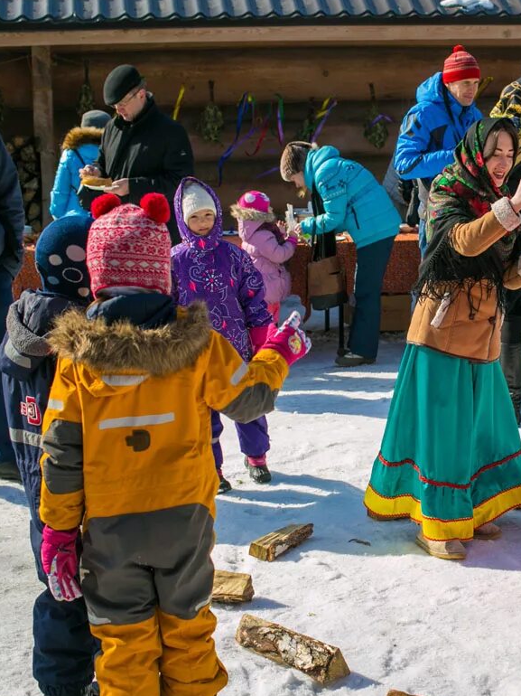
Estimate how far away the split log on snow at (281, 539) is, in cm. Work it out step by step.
Endpoints: (250, 556), (313, 525)
Actual span ≈ 30.0 cm
Apparent span = √((313 - 250)² + (556 - 525)²) = 70 px
Focal length ≈ 1040 px
Distance = focal length × actual span / apparent span = 1040 × 30.0 / 70 = 445.7 cm
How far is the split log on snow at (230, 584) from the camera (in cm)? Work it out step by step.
Endpoints: (212, 591), (254, 591)
Actual span ≈ 16.2 cm
Apparent span = 254 - 212 = 42 px
Distance = focal length × actual span / apparent span = 1040 × 16.2 / 42 = 401.1 cm
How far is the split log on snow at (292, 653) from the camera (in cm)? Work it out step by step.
Endpoints: (237, 626), (349, 674)
Actual span ≈ 40.4 cm
Apparent span = √((349 - 237)² + (674 - 626)²) = 122 px
Distance = focal length × actual span / apparent span = 1040 × 40.4 / 122 = 344.4 cm
